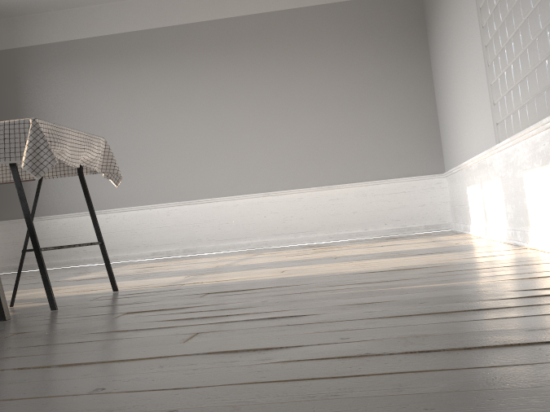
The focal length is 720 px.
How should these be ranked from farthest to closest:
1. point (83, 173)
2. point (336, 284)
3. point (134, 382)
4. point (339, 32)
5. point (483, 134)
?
point (339, 32) > point (483, 134) > point (83, 173) > point (336, 284) > point (134, 382)

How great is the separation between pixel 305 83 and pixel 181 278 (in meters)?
4.27

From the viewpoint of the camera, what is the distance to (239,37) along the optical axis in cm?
802

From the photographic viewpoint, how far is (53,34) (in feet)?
27.2

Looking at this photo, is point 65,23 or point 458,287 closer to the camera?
point 458,287

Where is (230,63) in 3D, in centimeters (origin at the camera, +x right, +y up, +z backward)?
(-51, 161, -803)

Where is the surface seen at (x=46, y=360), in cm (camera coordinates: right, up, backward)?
(-53, -35, -170)

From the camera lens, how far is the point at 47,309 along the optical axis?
10.0 ft

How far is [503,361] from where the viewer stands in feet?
4.03

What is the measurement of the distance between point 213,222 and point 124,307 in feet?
17.2

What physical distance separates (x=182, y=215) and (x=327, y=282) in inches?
208

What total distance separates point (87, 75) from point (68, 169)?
4839mm

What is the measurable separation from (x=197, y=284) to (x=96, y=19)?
5.59 meters

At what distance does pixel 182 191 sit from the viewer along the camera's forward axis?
8.09 meters

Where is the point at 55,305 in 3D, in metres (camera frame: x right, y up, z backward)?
(-0.88, -0.40, -2.92)

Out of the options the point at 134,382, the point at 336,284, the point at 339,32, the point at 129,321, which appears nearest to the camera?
the point at 134,382

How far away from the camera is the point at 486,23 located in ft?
14.0

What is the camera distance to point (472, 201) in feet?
19.6

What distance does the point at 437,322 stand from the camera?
65.9 inches

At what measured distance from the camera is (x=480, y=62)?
4.75 metres

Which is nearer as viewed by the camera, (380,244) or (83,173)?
(83,173)

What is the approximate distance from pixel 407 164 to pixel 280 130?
1.43 meters

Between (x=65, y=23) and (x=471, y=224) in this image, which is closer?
(x=471, y=224)
